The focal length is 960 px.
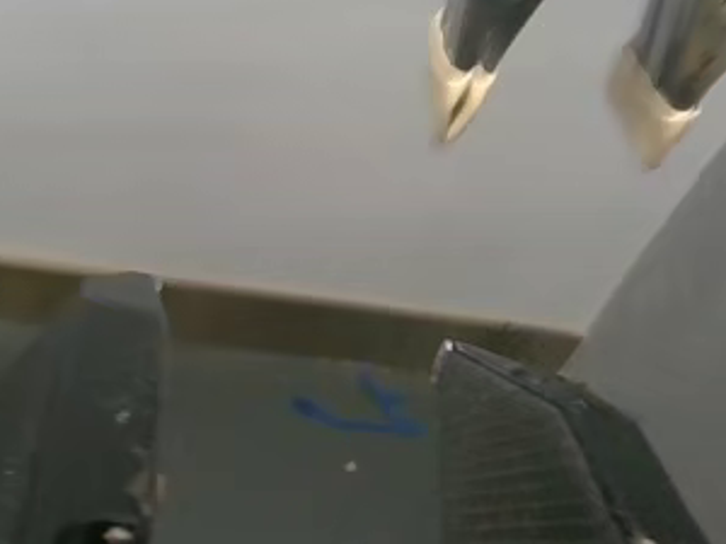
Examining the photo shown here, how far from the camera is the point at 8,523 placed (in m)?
0.062

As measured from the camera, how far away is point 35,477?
0.063m

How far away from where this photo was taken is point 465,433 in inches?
3.66

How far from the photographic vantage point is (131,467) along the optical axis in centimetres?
6.6
